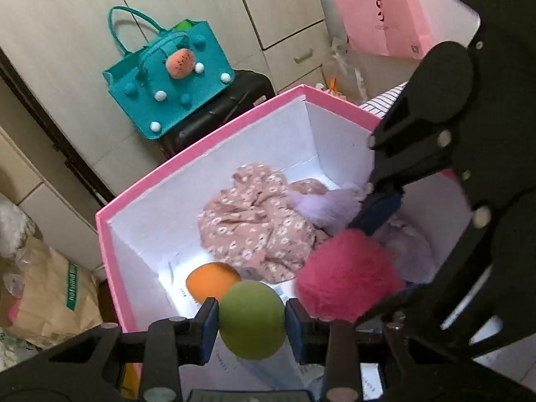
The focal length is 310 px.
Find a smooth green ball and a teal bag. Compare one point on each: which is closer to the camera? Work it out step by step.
Smooth green ball: pixel (251, 314), depth ≈ 13.6 cm
Teal bag: pixel (158, 90), depth ≈ 65.5 cm
Compare the depths: 13.6 < 65.5
Answer: smooth green ball
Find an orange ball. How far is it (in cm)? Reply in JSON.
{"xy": [214, 279], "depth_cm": 23.6}
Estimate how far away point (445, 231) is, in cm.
18.2
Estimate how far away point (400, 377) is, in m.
0.061
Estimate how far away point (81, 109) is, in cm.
72.0
